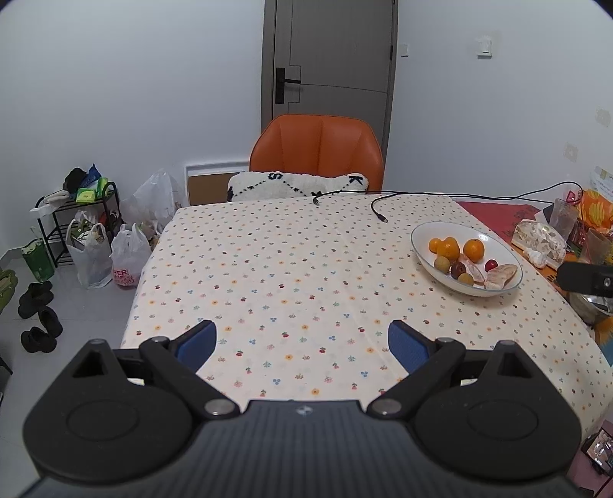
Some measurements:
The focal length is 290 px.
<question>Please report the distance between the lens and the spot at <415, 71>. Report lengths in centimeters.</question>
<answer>approximately 135.9 centimeters</answer>
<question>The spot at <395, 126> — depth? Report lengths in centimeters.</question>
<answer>approximately 169.6 centimeters</answer>
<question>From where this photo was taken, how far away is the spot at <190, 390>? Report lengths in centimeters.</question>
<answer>approximately 6.4 centimeters</answer>
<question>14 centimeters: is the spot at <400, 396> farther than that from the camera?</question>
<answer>nope</answer>
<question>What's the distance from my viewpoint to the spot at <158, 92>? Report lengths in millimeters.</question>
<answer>approximately 1337 millimeters</answer>
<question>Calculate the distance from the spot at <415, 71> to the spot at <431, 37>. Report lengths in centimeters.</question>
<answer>approximately 26.3 centimeters</answer>
